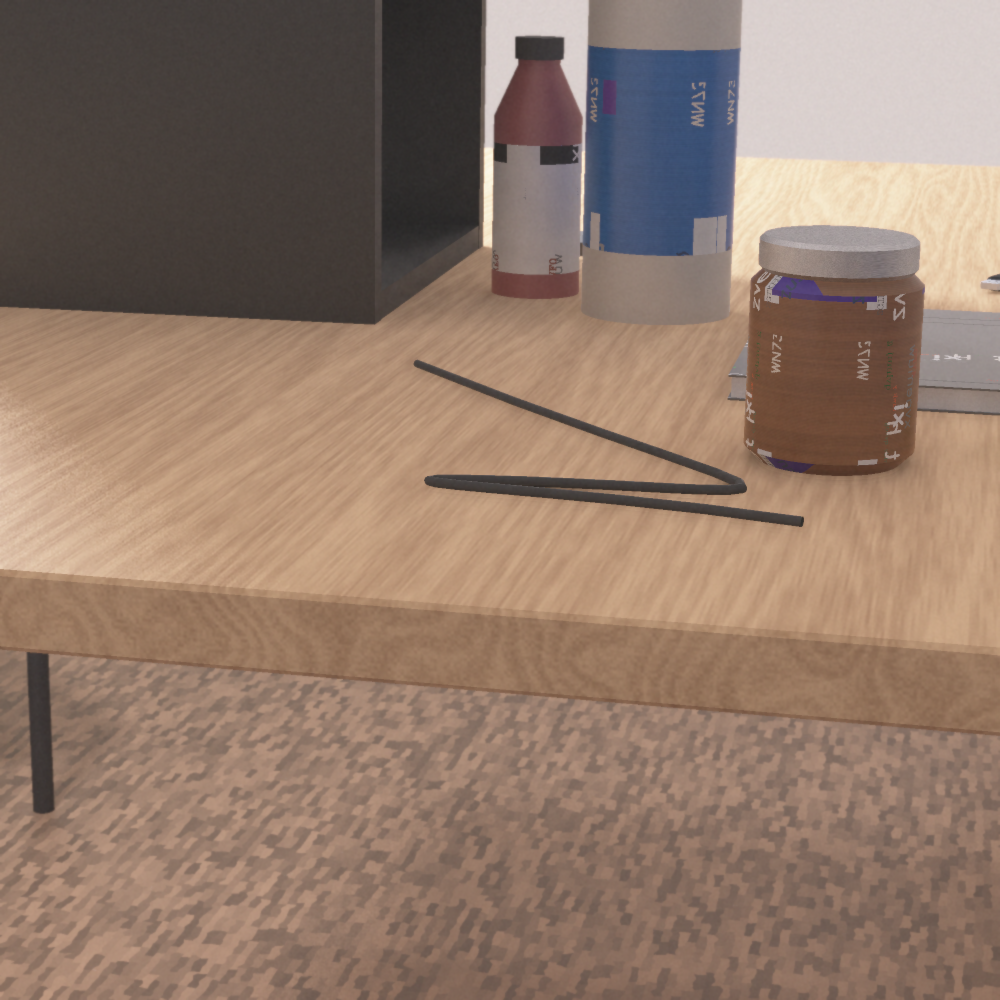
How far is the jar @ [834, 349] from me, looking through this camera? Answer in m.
0.91 meters.

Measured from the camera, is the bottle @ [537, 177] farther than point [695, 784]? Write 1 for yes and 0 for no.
0

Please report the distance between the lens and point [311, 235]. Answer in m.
1.25 meters.

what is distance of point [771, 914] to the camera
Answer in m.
2.61 meters.

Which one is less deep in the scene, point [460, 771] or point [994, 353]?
Point [994, 353].

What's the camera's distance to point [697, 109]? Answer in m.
1.24 meters.

